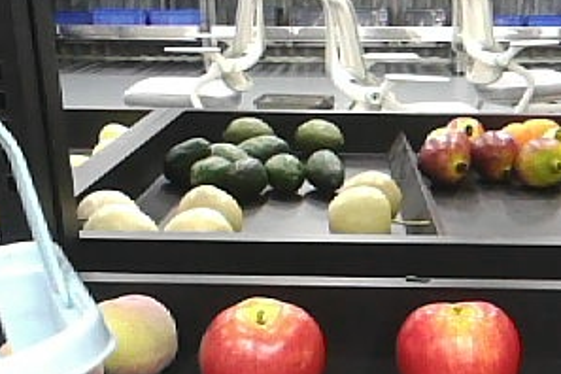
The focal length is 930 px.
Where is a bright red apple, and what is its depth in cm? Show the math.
Location: (444, 155)
Opposite edges: (418, 157), (469, 157)
Size in pixels = 469 - 418 = 51 px
Real size ≈ 7.5 cm
Depth = focal length × real size / size in pixels = 930 × 7.5 / 51 = 136.8 cm
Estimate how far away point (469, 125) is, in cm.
147.7
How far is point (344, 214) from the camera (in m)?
1.06
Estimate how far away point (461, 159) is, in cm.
135.3
